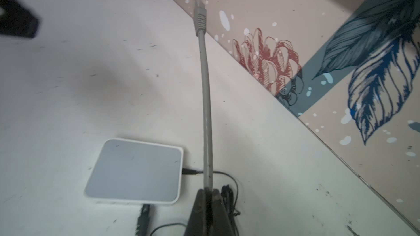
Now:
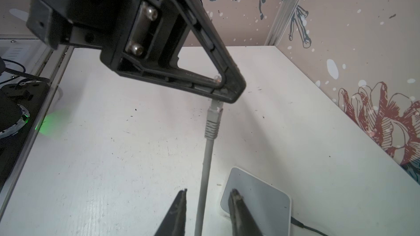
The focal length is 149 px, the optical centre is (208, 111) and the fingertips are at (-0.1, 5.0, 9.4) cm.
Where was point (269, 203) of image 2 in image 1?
[156, 164]
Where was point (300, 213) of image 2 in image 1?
[196, 160]
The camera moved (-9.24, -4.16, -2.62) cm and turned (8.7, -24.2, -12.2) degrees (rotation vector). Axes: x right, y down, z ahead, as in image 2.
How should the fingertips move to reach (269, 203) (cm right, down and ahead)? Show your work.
Match in image 1: (156, 164)
Lens distortion: small
Corrected for the turn = (156, 164) rotated by (-8.7, 24.2, 12.2) degrees = (207, 181)
Parallax in x = 207 - 269 = -62 px
Pixels from centre = 207 - 208 = -1 px
Depth = (focal length · move right - pixels from centre · move ahead) / parallax = (149 · (-9.24) - (-1) · (-2.62)) / (-62) = (-1376.76 - 2.62) / (-62) = -1379.38 / (-62) = 22.2 cm
Right of the camera ≈ 9.2 cm
Down from the camera ≈ 12.8 cm
From the fingertips = (right, down, depth) - fingertips = (9.2, 12.8, 22.2) - (-0.1, 5.0, 9.4) = (9.3, 7.8, 12.8) cm
Between the fingers? no
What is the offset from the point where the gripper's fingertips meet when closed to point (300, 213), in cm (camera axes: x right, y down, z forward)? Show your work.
Match in image 1: (196, 160)
Lens distortion: small
Corrected for the turn = (196, 160) rotated by (-8.7, 24.2, 12.2) degrees = (248, 193)
Parallax in x = 248 - 300 = -52 px
Pixels from centre = 248 - 208 = 40 px
Depth = (focal length · move right - pixels from centre · move ahead) / parallax = (149 · (-9.24) - 40 · (-2.62)) / (-52) = (-1376.76 - (-104.8)) / (-52) = -1271.96 / (-52) = 24.5 cm
Right of the camera ≈ 15.1 cm
Down from the camera ≈ 15.7 cm
From the fingertips = (right, down, depth) - fingertips = (15.1, 15.7, 24.5) - (-0.1, 5.0, 9.4) = (15.2, 10.7, 15.1) cm
Between the fingers? no
